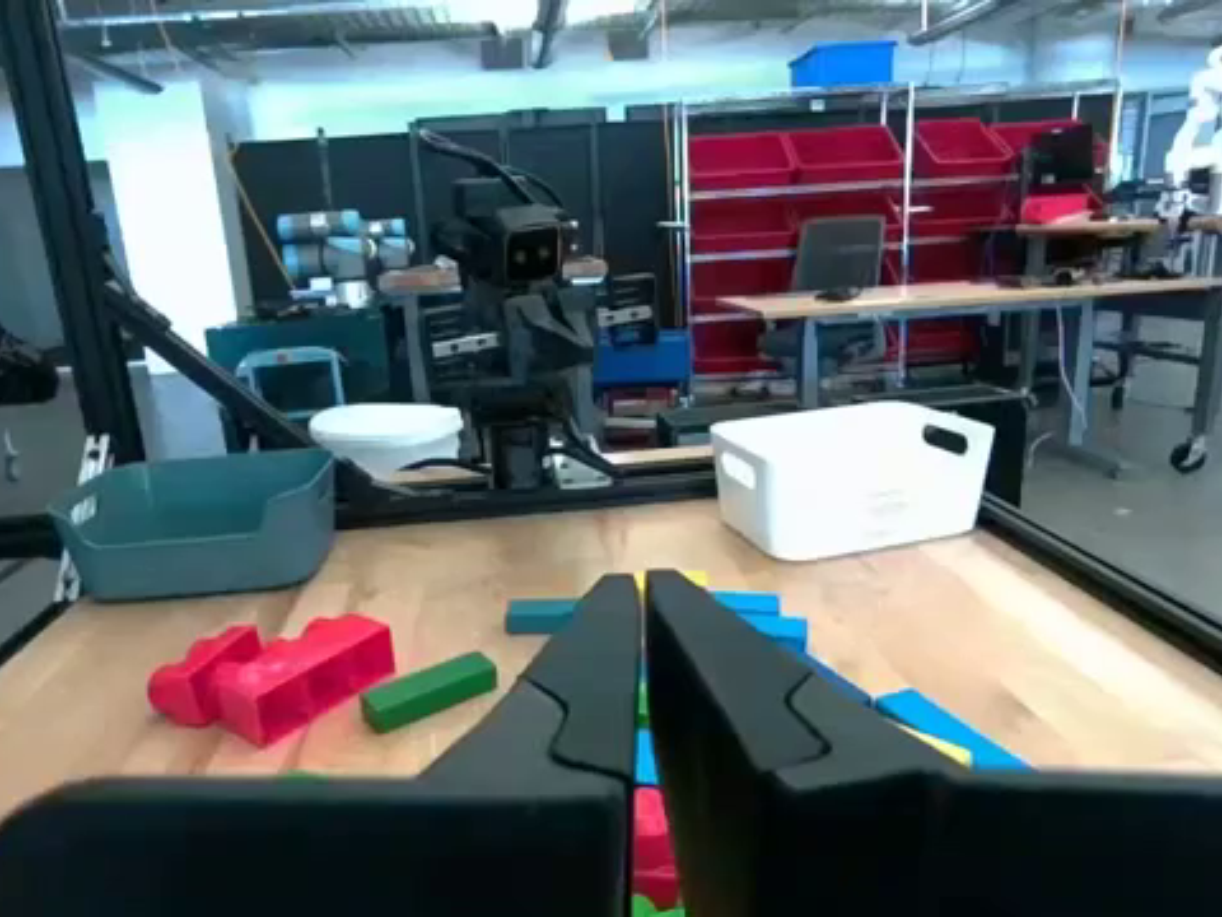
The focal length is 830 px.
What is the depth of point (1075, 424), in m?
3.420
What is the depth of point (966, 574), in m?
0.577
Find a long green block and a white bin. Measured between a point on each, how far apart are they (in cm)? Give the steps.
Long green block: pixel (408, 699), depth ≈ 44.6 cm
White bin: pixel (849, 480), depth ≈ 60.3 cm
Difference in the image plane ≈ 31.4 cm
Depth difference = 60.3 − 44.6 = 15.7 cm
Straight-line distance = √(difference in the image plane² + depth difference²) = √(31.4² + 15.7²) = 35.1 cm
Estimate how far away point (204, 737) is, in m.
0.450
